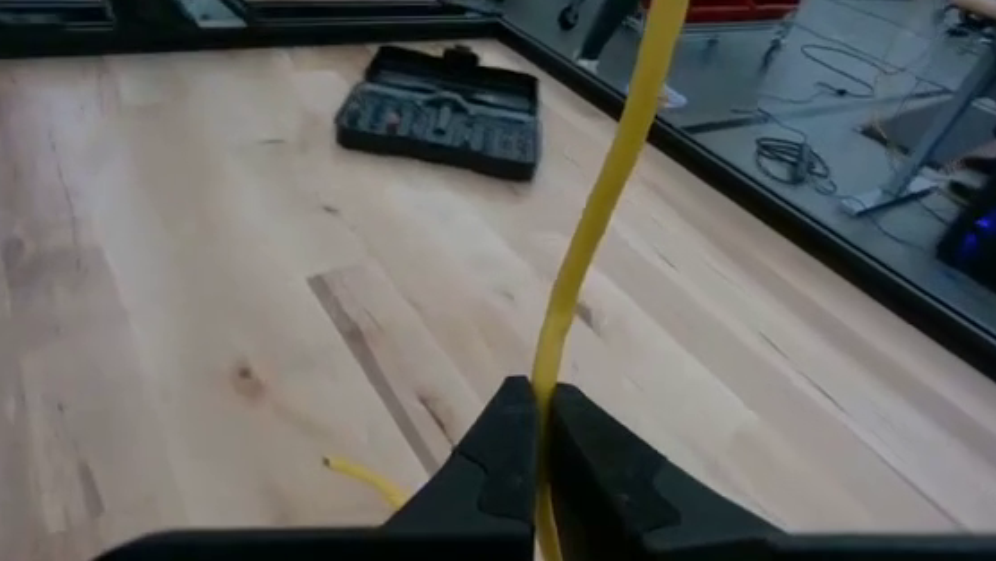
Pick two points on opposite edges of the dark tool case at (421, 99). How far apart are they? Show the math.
Actual span ≈ 15.3 cm
Opposite edges: (356, 87), (539, 123)
Span in the image = √((539 − 356)² + (123 − 87)²) = 187 px
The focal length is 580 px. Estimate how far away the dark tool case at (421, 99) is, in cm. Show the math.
Distance from the camera = focal length × actual span ÷ span in the image = 580 × 15.3 ÷ 187 = 47.5 cm
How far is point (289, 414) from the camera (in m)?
0.26
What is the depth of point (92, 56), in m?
0.47
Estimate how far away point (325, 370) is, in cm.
28.3
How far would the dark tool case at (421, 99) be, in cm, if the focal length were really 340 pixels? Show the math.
Distance from the camera = focal length × actual span ÷ span in the image = 340 × 15.3 ÷ 187 = 27.8 cm
